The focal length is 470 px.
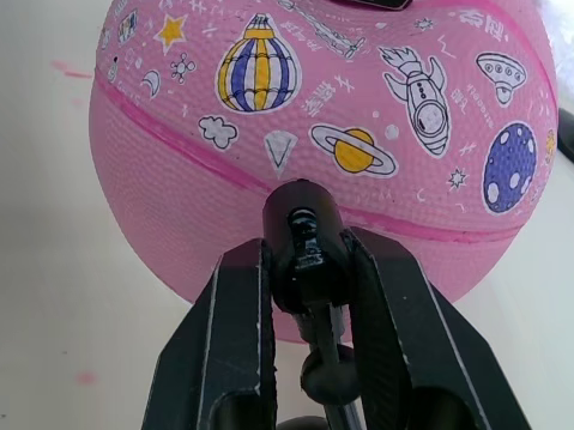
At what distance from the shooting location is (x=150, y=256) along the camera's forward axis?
150 millimetres

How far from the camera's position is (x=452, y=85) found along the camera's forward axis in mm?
123

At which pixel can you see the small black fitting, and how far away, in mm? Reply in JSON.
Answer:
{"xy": [303, 236], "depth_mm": 92}

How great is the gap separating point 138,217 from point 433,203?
0.085m

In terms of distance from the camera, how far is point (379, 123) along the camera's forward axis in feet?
0.374

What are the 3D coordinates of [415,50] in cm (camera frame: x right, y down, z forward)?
(3.4, -4.3, 12.4)

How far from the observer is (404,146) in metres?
0.116

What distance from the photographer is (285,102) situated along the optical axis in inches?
4.44

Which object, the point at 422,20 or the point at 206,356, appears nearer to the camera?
the point at 206,356

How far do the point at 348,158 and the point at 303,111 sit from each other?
1.5 cm

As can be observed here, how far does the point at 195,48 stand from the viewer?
11.9cm

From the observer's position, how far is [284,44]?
117 millimetres

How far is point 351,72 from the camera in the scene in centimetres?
11.6

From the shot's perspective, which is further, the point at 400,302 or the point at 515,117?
the point at 515,117

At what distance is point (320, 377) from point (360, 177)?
4.7 cm

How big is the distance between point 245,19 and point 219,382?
3.65 inches

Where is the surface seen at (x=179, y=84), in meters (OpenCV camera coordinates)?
(-0.028, -0.034, 0.120)
